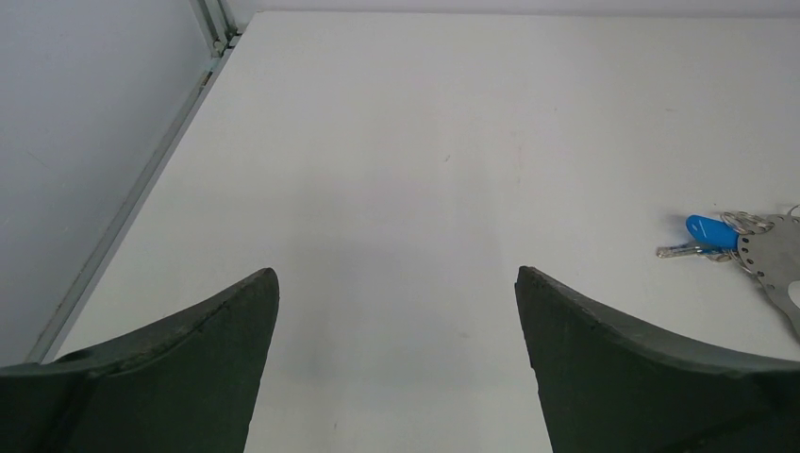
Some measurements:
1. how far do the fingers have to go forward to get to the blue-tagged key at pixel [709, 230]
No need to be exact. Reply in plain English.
In the gripper's forward direction, the gap from the tips to the blue-tagged key at pixel [709, 230] measures 0.09 metres.
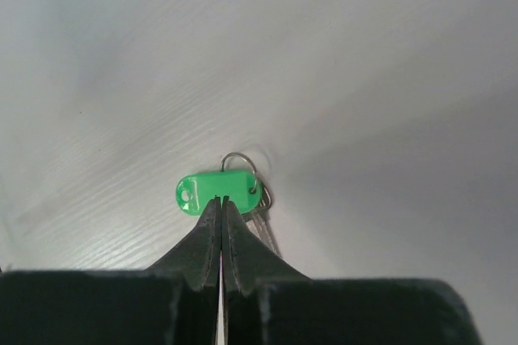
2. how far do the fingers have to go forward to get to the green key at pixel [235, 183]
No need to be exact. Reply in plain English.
In the gripper's forward direction, the gap from the tips to the green key at pixel [235, 183] measures 0.02 metres.
